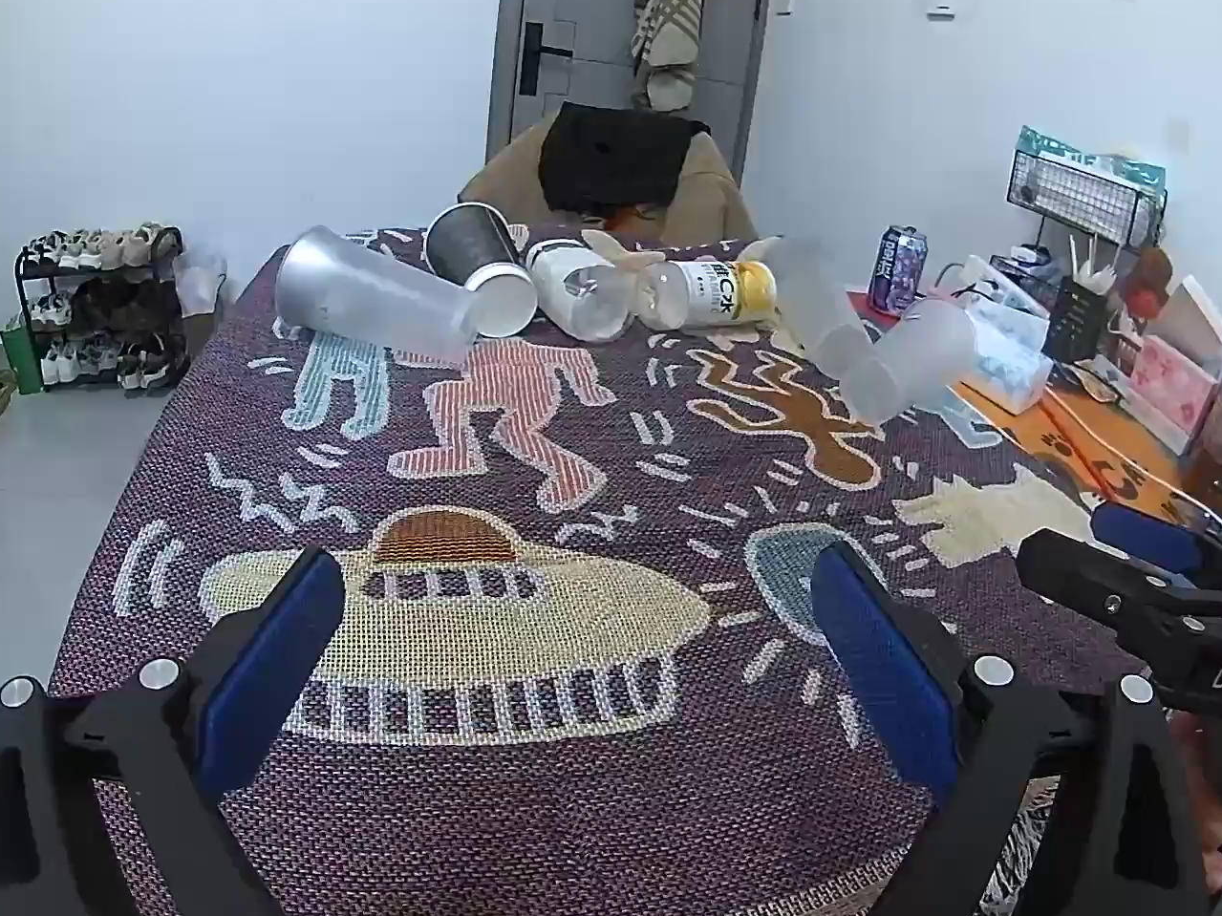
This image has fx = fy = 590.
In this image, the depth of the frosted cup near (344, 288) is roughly 0.415 metres.
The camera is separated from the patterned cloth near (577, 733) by 0.197 metres.
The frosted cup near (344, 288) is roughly 0.068 metres across.
